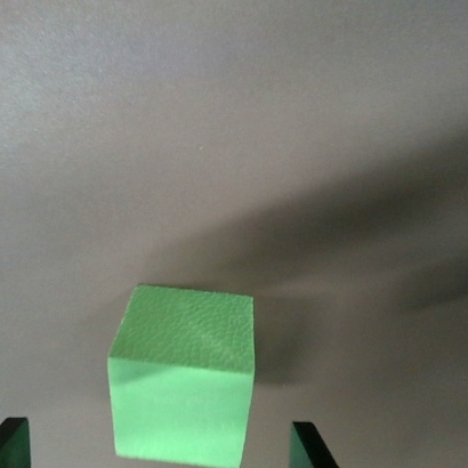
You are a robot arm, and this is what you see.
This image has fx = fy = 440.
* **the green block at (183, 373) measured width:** 6 centimetres.
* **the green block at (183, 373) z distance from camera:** 18 centimetres.
